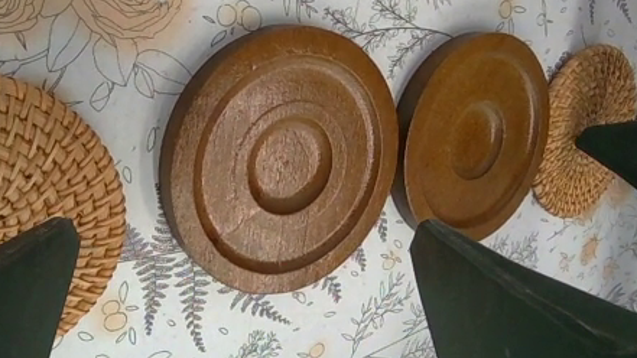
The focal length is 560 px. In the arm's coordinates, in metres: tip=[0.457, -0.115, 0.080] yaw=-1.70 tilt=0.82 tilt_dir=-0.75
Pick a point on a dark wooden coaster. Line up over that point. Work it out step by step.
Dark wooden coaster: pixel (279, 150)
Where the gripper would land: (148, 173)
Offset right in the picture ~ 0.053 m
Offset up in the picture ~ 0.004 m
Picture right, in the arm's axes = (cos(yaw), sin(yaw)) = (cos(-1.70), sin(-1.70)) = (-0.129, -0.992)
Picture up, in the arm's axes = (-sin(yaw), cos(yaw)) = (0.992, -0.129)
Move = offset right * picture right + offset up * picture up = 0.053 * (-0.129, -0.992) + 0.004 * (0.992, -0.129) = (-0.003, -0.053) m
New position = tip + move = (0.457, -0.115) + (-0.003, -0.053) = (0.454, -0.168) m
Length of the move = sqrt((-0.003)**2 + (-0.053)**2) = 0.053 m
Lined up already (within 0.02 m)? 0.053 >= 0.02, so no
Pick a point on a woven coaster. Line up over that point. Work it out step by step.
Woven coaster: pixel (591, 93)
Where the gripper would land: (148, 173)
Offset right in the picture ~ 0.273 m
Offset up in the picture ~ 0.014 m
Picture right, in the arm's axes = (cos(yaw), sin(yaw)) = (cos(-1.70), sin(-1.70)) = (-0.129, -0.992)
Picture up, in the arm's axes = (-sin(yaw), cos(yaw)) = (0.992, -0.129)
Move = offset right * picture right + offset up * picture up = 0.273 * (-0.129, -0.992) + 0.014 * (0.992, -0.129) = (-0.021, -0.273) m
New position = tip + move = (0.457, -0.115) + (-0.021, -0.273) = (0.436, -0.388) m
Length of the move = sqrt((-0.021)**2 + (-0.273)**2) = 0.274 m
Lined up already (within 0.02 m)? 0.274 >= 0.02, so no
